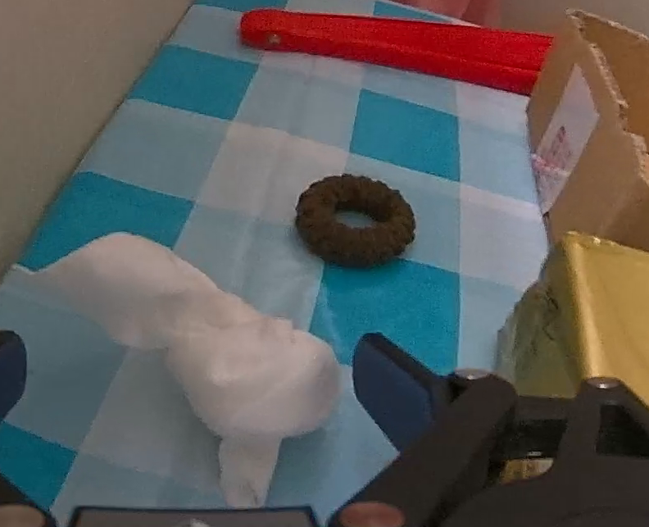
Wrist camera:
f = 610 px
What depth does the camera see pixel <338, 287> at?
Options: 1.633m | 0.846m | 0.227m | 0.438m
0.227m
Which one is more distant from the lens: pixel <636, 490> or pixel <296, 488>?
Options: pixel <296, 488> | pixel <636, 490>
pixel <296, 488>
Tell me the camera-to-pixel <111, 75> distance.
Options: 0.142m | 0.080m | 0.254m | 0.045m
0.254m
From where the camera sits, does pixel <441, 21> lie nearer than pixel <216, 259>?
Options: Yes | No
No
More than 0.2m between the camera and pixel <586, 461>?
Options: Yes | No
No
